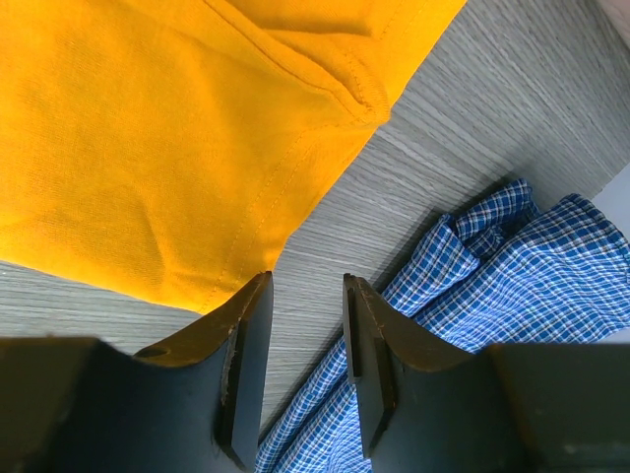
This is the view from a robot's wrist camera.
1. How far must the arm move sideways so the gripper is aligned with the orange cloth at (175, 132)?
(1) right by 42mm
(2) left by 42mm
(2)
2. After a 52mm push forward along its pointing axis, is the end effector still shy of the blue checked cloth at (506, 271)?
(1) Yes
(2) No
(2)
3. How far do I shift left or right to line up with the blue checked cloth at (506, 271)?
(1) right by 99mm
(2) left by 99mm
(1)
